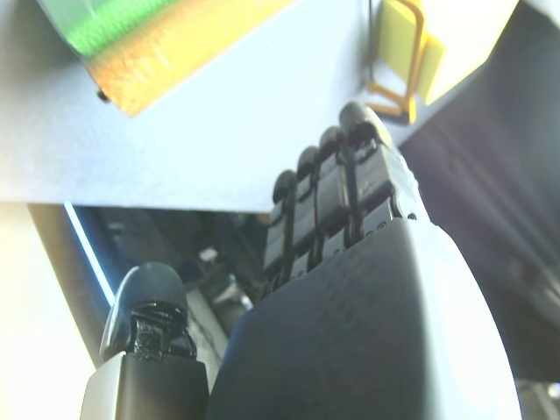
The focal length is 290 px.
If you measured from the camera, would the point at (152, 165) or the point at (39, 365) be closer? The point at (152, 165).
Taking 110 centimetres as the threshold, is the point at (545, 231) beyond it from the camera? No.
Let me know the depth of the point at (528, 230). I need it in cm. 76.0 centimetres.
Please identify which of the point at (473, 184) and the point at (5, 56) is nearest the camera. The point at (5, 56).
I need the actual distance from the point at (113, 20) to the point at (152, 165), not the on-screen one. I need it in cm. 21.2 centimetres.
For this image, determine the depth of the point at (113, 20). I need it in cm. 14.3 centimetres.
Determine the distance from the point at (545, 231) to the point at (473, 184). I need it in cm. 22.6 centimetres.
